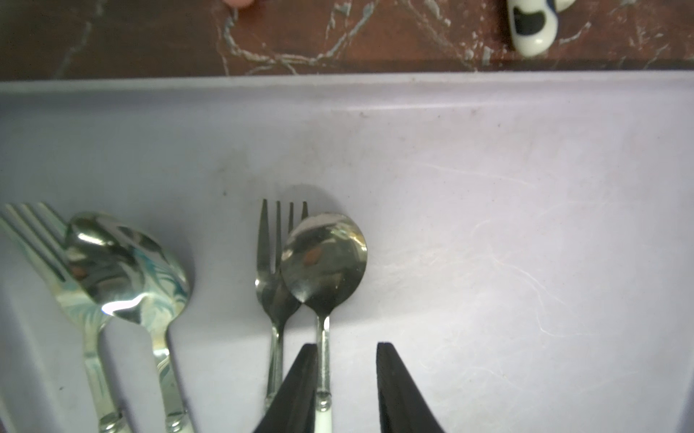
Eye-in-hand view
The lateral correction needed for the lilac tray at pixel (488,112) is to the right.
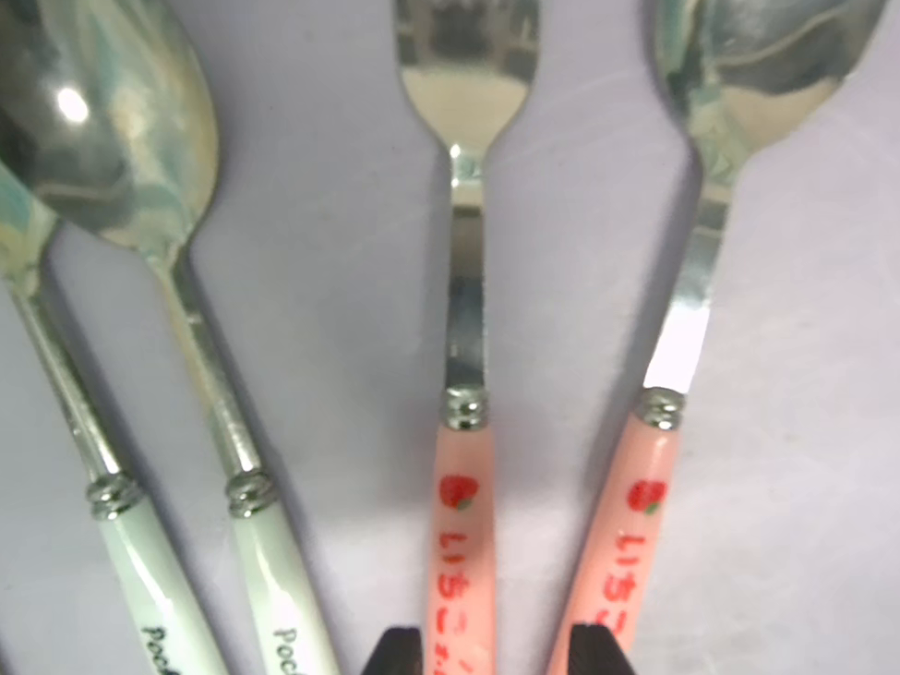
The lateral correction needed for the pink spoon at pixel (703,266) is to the right.
